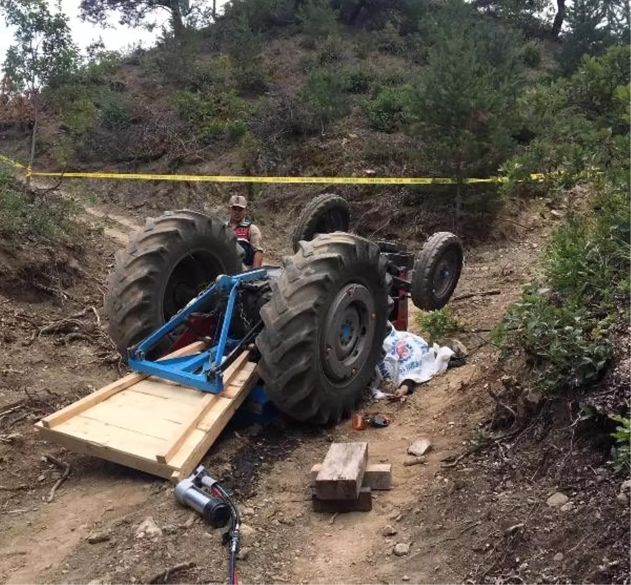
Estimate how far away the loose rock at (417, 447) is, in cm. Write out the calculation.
Edge pixels: (409, 454), (428, 439)
Physical size ≈ 15.8 cm
Size in the image = √((428 − 409)² + (454 − 439)²) = 24 px
Focal length ≈ 670 px
Distance from the camera = focal length × physical size ÷ size in the image = 670 × 15.8 ÷ 24 = 441.1 cm
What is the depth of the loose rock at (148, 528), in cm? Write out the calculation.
Edge pixels: (135, 531), (162, 531)
Physical size ≈ 13.2 cm
Size in the image = 162 − 135 = 27 px
Distance from the camera = focal length × physical size ÷ size in the image = 670 × 13.2 ÷ 27 = 327.6 cm
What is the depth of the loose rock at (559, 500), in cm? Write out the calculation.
Edge pixels: (546, 500), (569, 500)
Physical size ≈ 9.9 cm
Size in the image = 569 − 546 = 23 px
Distance from the camera = focal length × physical size ÷ size in the image = 670 × 9.9 ÷ 23 = 288.4 cm
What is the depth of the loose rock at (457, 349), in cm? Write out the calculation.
Edge pixels: (447, 338), (466, 356)
Physical size ≈ 24.5 cm
Size in the image = √((466 − 447)² + (356 − 338)²) = 26 px
Distance from the camera = focal length × physical size ÷ size in the image = 670 × 24.5 ÷ 26 = 631.3 cm
